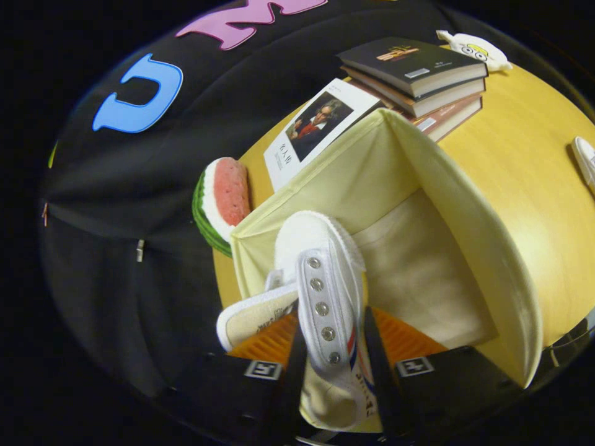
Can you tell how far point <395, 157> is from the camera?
The distance from the camera to point <395, 157> is 0.157 m.
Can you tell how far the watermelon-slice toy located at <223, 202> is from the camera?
The distance from the camera to the watermelon-slice toy located at <223, 202> is 0.406 m.
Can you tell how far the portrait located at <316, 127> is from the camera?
The distance from the camera to the portrait located at <316, 127> is 0.315 m.
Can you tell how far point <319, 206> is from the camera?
The distance from the camera to point <319, 206> is 0.196 m.
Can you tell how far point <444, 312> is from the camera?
The distance from the camera to point <444, 312> is 0.172 m.
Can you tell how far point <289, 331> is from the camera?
The distance from the camera to point <289, 331> is 0.104 m.
